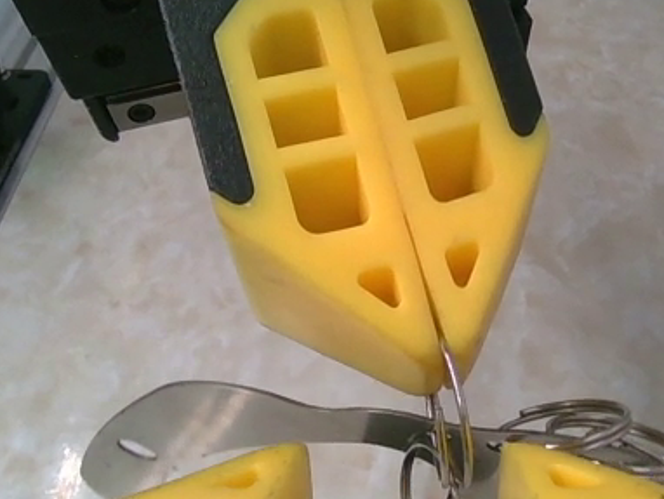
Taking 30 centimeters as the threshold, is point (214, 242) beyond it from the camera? yes
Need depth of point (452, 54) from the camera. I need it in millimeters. 100 millimeters
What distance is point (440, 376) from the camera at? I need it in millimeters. 95 millimeters
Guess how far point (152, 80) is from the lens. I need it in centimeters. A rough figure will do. 14 centimeters
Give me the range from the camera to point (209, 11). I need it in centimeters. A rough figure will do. 10 centimeters
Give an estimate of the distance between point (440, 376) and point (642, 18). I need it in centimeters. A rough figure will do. 64 centimeters
